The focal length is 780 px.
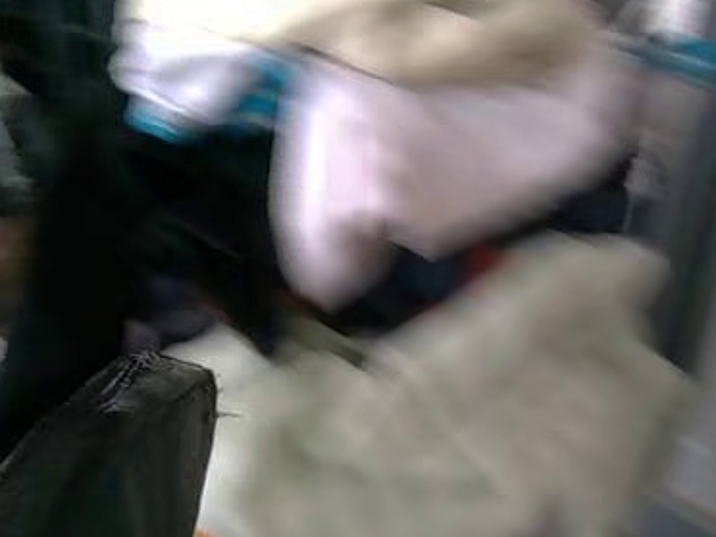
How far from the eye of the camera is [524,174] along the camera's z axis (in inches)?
13.91

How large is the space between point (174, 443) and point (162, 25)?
31.7 centimetres

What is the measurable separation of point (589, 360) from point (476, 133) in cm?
13.4

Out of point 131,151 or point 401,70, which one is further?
point 131,151

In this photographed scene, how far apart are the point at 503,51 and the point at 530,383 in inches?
5.83

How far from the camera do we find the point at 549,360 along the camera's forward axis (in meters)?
0.37

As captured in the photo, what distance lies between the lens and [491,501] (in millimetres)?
331

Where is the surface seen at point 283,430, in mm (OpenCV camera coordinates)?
(-30, 66, 322)

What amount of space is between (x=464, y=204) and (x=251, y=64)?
111mm

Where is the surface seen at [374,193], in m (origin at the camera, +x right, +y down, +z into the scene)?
(0.007, -0.031, 0.326)

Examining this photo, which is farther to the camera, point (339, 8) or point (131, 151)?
point (131, 151)

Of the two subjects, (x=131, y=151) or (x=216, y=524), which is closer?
(x=216, y=524)

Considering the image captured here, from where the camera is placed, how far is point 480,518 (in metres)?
0.33

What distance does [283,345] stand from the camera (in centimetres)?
34.4

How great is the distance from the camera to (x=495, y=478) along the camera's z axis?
33.0 centimetres

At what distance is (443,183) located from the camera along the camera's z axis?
0.34m

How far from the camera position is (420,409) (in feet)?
1.06

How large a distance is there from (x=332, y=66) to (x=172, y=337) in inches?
7.64

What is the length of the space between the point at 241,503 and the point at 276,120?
17.2 centimetres

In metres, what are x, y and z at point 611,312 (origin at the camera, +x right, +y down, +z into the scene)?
(0.131, 0.022, 0.394)

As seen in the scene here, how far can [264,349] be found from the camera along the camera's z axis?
1.124 feet
